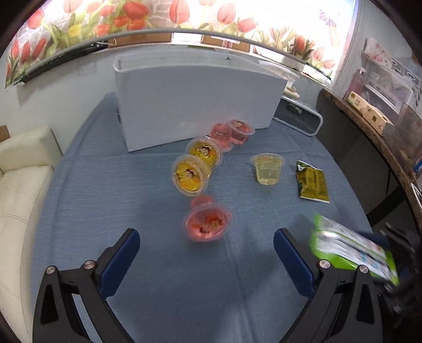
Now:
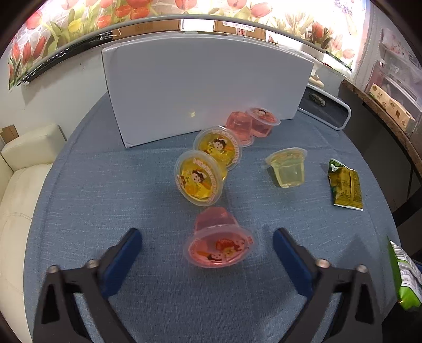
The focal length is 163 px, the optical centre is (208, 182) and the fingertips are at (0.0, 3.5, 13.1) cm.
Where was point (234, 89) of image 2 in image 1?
[218, 105]
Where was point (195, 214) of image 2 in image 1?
[188, 202]
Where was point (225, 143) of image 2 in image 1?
[209, 149]
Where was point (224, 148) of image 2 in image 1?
[209, 153]
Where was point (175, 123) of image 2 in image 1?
[170, 132]
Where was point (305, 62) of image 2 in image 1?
[278, 80]
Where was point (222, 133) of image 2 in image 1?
[207, 142]
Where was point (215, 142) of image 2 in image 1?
[201, 148]
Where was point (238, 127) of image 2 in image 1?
[220, 136]
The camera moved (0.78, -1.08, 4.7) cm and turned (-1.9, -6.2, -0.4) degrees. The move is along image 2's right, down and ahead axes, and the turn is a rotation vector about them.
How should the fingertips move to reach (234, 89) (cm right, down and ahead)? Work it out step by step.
Same point in image 1: (218, 105)
Lens distortion: too large to triangulate
Depth by eye ≈ 17.0 cm
Right of the camera ≈ 3.2 cm
Down from the camera ≈ -11.2 cm
From the fingertips = (right, down, depth) − fingertips = (3.2, -11.2, 17.0) − (0.0, 3.5, 13.1) = (3.2, -14.7, 3.9) cm
If I closed now, would that point be between the fingertips? no
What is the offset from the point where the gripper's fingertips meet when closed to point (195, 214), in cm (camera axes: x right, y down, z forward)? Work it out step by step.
Same point in image 1: (188, 202)
Lens distortion: small
With the camera's turn undone = (188, 202) rotated by (1.9, 6.2, 0.4) degrees = (206, 196)
Parallax in y = 196 − 214 = -18 px
Pixels from centre = 196 − 182 = 14 px
Depth = (focal length × move down − pixels from centre × move ahead) ÷ parallax = (163 × (-1.08) − 14 × 4.7) ÷ (-18) = (-176.04 − 65.8) ÷ (-18) = -241.84 ÷ (-18) = 13.4 cm
Right of the camera = (x − centre x) × depth ÷ focal length = (195 − 208) × 13.4 ÷ 163 = -1.1 cm
Down from the camera = (y − centre y) × depth ÷ focal length = (214 − 182) × 13.4 ÷ 163 = 2.6 cm
From the fingertips = (right, down, depth) − fingertips = (-1.1, 2.6, 13.4) − (0.0, 3.5, 13.1) = (-1.1, -0.9, 0.3) cm
If I closed now, would that point be between the fingertips? maybe
